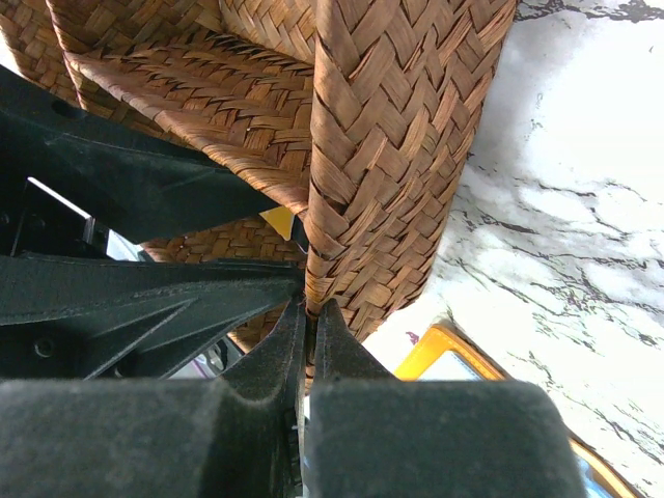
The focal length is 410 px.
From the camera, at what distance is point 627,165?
11.5 centimetres

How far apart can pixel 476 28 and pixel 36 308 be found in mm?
131

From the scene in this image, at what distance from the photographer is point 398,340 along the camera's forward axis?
230 millimetres

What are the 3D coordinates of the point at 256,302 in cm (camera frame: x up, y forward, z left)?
(-1.7, 13.8, 2.7)

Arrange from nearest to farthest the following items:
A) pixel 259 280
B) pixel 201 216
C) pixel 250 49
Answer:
pixel 259 280, pixel 201 216, pixel 250 49

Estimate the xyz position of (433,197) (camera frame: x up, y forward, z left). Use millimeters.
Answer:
(18, 138, -33)

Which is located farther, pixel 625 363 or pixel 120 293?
pixel 625 363

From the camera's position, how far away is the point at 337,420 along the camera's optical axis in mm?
31

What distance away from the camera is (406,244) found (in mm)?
141

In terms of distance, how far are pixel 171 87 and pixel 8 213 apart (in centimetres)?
7.0

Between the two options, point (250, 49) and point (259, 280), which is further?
point (250, 49)

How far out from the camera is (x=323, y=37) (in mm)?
75

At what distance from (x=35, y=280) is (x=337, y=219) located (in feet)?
0.253

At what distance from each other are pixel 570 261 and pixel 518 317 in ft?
0.116

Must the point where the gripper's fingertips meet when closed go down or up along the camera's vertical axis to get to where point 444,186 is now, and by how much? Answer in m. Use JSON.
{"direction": "up", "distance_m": 0.042}

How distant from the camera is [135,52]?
17.9 centimetres

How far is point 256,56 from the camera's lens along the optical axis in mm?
182

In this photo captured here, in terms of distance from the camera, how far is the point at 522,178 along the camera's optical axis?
0.138 meters

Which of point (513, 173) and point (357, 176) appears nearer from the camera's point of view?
point (357, 176)

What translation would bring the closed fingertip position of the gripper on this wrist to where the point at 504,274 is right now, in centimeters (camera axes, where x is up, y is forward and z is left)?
(1.1, 1.1, -7.3)

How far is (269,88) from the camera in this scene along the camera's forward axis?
15.5 centimetres

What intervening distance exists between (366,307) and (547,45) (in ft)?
0.326

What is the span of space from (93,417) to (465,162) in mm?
144

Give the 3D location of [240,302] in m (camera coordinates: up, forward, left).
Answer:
(-0.017, 0.135, 0.032)

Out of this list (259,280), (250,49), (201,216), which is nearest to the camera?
(259,280)

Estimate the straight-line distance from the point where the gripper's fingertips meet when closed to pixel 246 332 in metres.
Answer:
0.052

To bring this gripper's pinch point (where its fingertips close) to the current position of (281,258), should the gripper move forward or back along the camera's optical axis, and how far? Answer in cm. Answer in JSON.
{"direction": "forward", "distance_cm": 7.0}
